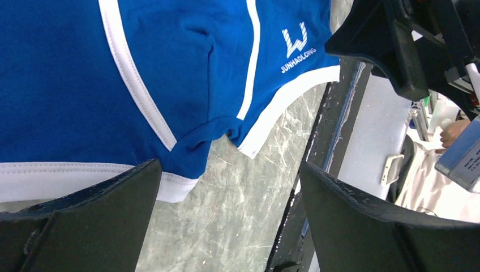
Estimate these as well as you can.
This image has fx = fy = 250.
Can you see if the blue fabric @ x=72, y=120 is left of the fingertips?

Yes

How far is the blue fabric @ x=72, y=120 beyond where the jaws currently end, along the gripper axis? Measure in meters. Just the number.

0.008

